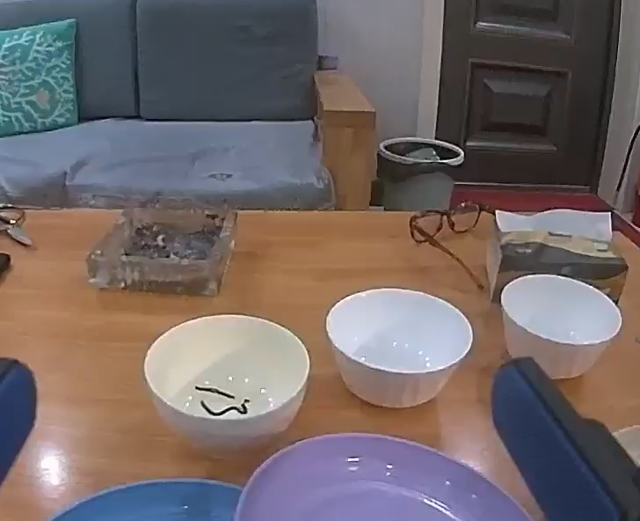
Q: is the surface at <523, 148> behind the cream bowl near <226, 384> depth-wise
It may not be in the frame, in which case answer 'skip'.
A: yes
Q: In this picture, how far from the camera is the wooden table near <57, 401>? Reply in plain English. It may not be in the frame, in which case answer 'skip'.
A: The camera's distance to the wooden table near <57, 401> comes out to 0.40 m.
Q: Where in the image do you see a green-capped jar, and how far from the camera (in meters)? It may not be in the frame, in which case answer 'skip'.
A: skip
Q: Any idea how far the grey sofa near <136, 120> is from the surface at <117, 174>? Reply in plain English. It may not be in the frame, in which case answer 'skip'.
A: In the real scene, the grey sofa near <136, 120> and the surface at <117, 174> are separated by 0.53 m, point to point.
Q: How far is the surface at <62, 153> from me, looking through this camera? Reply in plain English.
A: The distance between the lens and the surface at <62, 153> is 1.35 m.
